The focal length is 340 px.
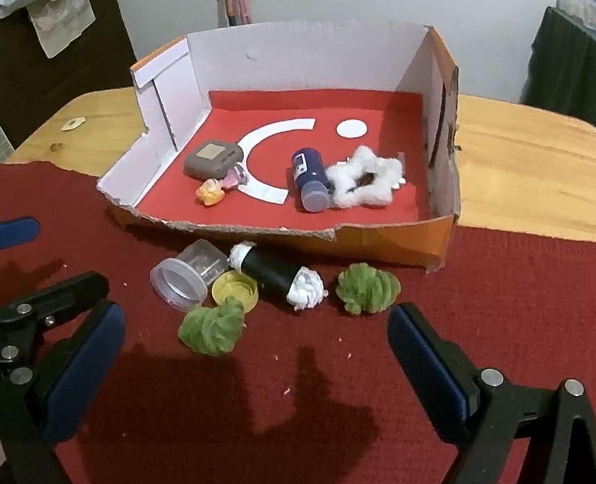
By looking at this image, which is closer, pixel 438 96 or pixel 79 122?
pixel 438 96

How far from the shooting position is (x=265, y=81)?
356 mm

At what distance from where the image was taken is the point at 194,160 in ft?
0.986

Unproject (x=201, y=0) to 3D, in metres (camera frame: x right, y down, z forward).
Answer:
(-0.374, -1.002, 1.097)

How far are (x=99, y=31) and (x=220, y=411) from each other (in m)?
1.611

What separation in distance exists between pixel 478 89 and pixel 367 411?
137.6 centimetres

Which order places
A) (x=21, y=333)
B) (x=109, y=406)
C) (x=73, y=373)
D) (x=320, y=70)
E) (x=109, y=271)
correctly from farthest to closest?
(x=320, y=70) → (x=109, y=271) → (x=109, y=406) → (x=21, y=333) → (x=73, y=373)

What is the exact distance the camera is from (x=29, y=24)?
2.439 feet

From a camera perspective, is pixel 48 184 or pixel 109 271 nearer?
pixel 109 271

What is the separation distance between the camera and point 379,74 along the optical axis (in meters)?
0.318

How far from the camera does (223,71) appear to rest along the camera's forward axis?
1.160 feet

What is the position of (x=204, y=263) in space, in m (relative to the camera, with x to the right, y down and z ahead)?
(-0.067, 0.016, 0.235)

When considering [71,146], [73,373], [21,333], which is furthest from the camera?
[71,146]

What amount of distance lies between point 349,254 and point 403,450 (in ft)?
0.428

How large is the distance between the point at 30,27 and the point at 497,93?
1858 millimetres

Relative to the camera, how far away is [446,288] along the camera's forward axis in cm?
21.5

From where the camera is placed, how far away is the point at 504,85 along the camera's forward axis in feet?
3.518

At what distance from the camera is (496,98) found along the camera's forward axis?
3.697 ft

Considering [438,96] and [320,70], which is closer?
[438,96]

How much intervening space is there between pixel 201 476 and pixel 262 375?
7.3 centimetres

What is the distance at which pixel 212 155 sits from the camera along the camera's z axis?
11.80 inches

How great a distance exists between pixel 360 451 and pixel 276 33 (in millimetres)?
374

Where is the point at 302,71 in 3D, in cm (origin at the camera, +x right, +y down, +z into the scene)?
(0.9, -18.6, 33.9)
